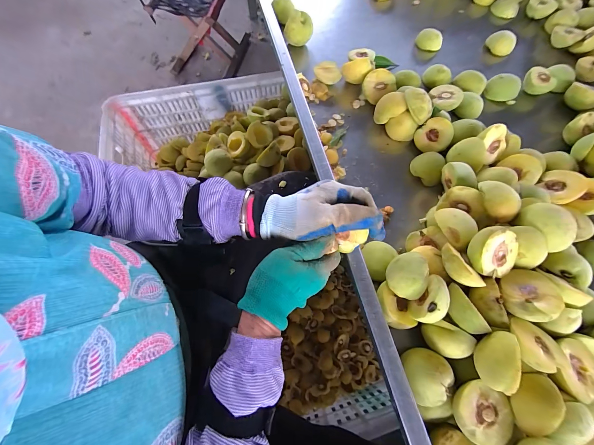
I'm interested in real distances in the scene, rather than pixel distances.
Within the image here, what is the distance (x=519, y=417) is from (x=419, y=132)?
0.388m

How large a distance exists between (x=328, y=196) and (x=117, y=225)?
22.8cm

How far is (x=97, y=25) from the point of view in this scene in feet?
3.788

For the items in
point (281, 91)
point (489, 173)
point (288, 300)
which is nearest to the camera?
point (288, 300)

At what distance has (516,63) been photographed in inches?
21.11

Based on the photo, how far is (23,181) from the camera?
0.192 meters

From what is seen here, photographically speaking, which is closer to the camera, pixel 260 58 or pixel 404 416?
pixel 404 416

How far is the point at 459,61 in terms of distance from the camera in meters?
0.540

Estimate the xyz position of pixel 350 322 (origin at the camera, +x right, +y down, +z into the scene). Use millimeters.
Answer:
(129, 241, 616)

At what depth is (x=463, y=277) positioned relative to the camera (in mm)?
280

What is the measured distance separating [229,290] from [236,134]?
33.9 cm

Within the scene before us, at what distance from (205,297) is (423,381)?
285 mm

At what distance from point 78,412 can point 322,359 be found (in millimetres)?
487

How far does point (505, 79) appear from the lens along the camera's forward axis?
18.25 inches

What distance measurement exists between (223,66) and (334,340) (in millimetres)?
1095

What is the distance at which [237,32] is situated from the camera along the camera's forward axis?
1105mm

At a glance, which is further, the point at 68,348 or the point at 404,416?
the point at 404,416

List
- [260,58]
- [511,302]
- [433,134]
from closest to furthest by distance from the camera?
[511,302], [433,134], [260,58]

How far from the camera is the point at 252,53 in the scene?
43.82 inches

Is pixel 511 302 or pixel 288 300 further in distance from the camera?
pixel 511 302

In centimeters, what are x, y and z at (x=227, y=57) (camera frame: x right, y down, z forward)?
(-27.6, -65.2, 101.1)

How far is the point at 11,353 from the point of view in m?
0.125

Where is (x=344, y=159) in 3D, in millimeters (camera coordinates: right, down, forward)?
(79, -104, 425)
